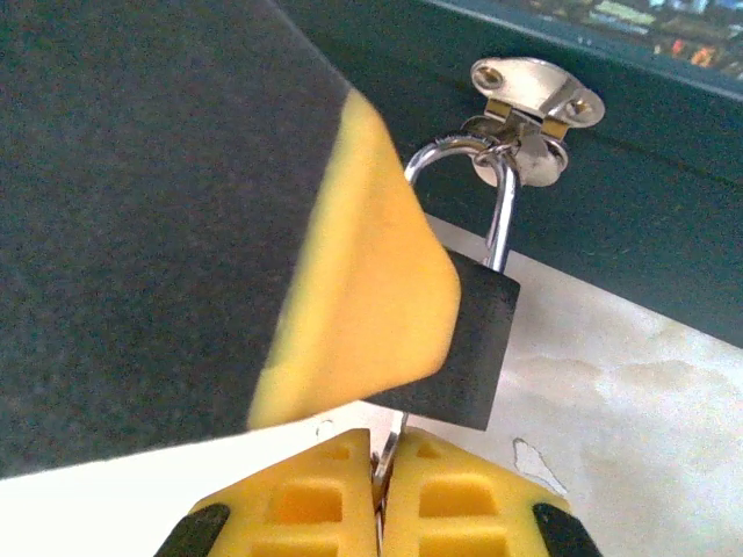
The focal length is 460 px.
- If the camera image is displayed rotated a half-turn, which side, right or left, would the key @ [388, 450] be on relative to the silvery shackle @ [503, 215]?
= right
- To slide the key @ [388, 450] horizontally in the image until it touches the silvery shackle @ [503, 215], which way does the key @ [388, 450] move, left or right?
= right
